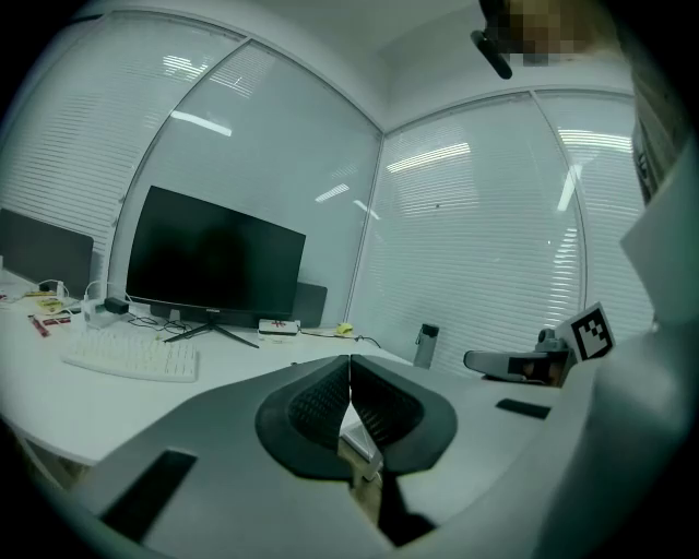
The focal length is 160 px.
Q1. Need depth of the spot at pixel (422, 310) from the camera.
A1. around 30.3 inches

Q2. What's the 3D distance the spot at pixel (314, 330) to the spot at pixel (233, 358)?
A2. around 19.4 inches

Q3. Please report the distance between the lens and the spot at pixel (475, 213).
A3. around 25.3 inches

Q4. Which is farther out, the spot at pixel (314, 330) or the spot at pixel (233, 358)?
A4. the spot at pixel (314, 330)

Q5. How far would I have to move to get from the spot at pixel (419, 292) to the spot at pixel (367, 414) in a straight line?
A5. around 31.5 inches

